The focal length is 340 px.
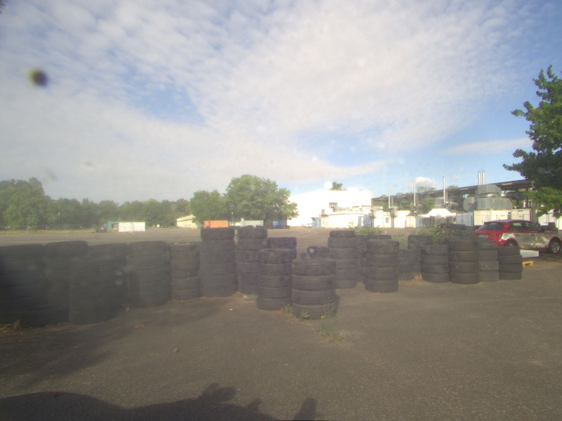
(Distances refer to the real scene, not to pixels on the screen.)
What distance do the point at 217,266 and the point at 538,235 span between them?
45.6ft

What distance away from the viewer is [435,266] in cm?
814

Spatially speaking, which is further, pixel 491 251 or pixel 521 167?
pixel 521 167

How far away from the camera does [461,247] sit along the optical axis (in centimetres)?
795

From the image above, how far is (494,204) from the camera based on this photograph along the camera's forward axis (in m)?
50.5

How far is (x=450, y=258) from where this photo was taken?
825 cm

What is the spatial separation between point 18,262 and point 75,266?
1.06 metres

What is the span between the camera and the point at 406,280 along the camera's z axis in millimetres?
8407

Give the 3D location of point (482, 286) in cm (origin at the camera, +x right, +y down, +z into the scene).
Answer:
(461, 168, 761)

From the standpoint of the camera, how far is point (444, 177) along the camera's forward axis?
61.0m

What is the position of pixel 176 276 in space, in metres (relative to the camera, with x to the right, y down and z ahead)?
(-1.92, 1.19, 6.53)

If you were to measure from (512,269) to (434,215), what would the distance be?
55877mm

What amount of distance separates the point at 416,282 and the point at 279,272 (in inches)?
171

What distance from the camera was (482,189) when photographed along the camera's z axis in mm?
51022

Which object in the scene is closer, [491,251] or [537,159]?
[491,251]

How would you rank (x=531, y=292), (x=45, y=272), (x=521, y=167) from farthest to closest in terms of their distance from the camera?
(x=521, y=167), (x=531, y=292), (x=45, y=272)

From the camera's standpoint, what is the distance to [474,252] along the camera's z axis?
25.8ft

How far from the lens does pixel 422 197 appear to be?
7749 cm

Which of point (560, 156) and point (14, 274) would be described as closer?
point (14, 274)

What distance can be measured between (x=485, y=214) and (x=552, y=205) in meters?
46.3

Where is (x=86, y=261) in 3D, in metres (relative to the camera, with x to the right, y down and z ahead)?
(-2.85, 0.73, 5.24)

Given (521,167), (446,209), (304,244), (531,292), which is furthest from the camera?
(446,209)

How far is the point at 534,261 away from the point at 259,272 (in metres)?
11.1
